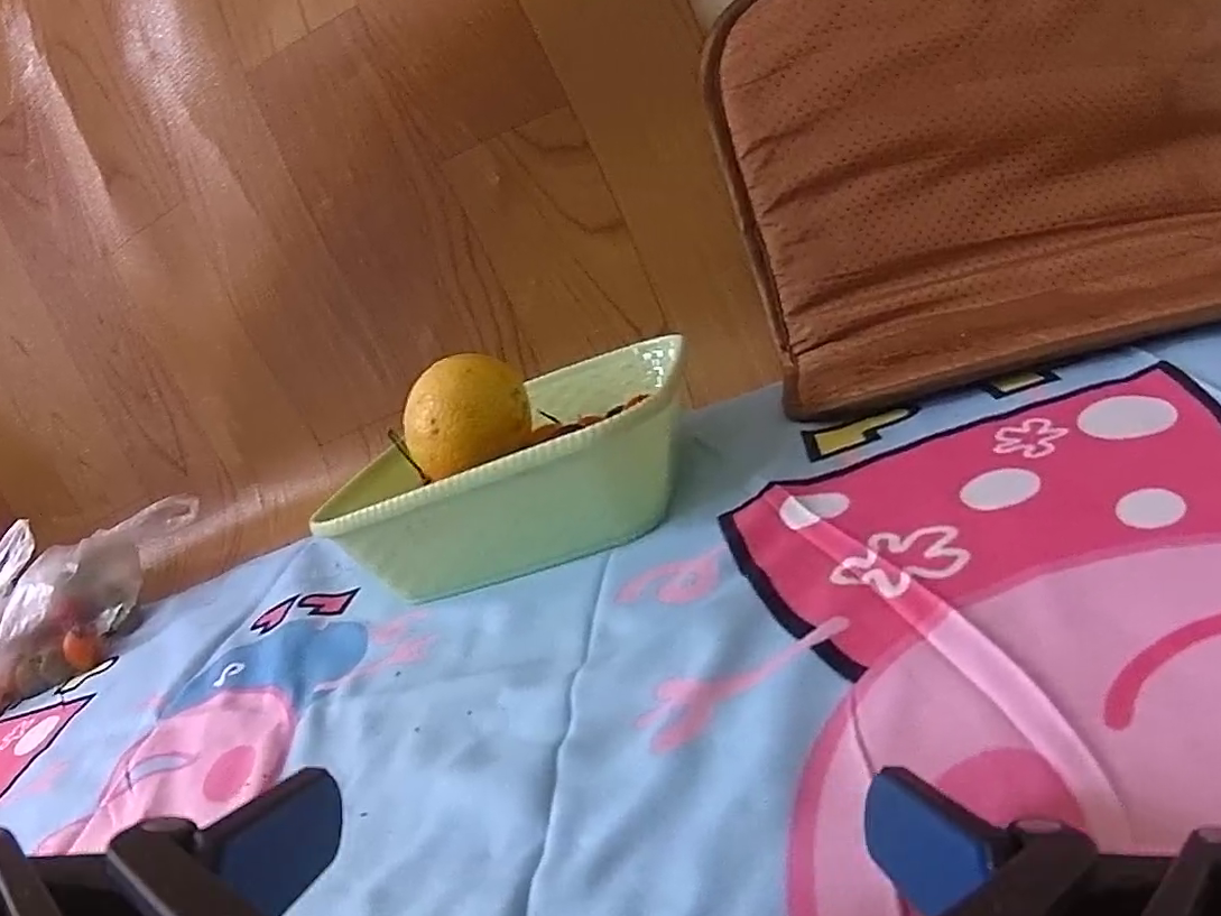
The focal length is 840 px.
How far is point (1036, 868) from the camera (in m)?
0.078
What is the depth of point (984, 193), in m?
0.425
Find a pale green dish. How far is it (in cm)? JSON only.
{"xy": [580, 493], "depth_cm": 32.8}
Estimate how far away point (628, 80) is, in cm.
43.2
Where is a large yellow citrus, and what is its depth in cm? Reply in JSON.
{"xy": [468, 413], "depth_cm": 37.6}
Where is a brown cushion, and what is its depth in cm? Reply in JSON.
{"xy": [991, 155], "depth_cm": 41.2}
